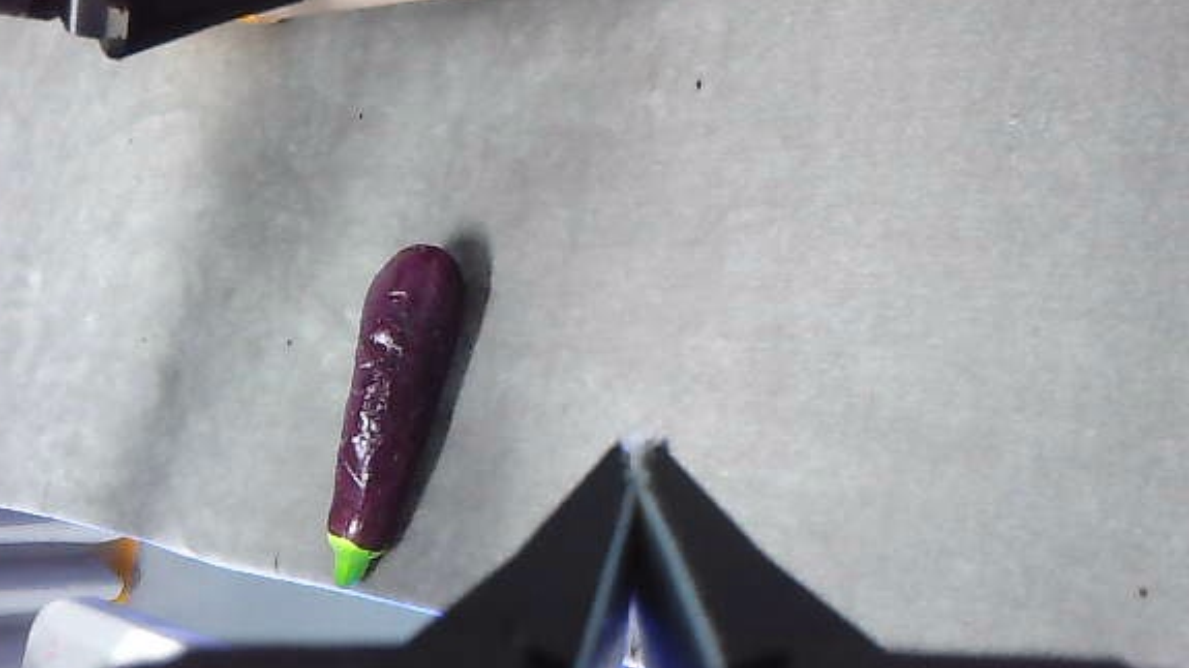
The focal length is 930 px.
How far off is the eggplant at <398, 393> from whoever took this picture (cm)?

Approx. 44 cm

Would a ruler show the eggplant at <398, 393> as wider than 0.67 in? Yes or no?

Yes

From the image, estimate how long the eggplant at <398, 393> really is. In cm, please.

Approx. 17 cm

